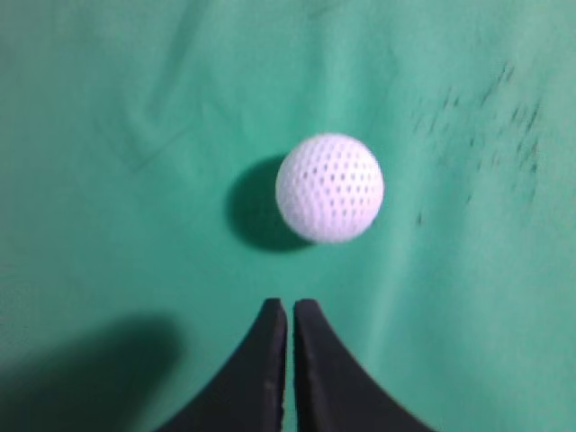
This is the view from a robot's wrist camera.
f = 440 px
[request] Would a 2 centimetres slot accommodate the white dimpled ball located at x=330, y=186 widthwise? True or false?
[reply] False.
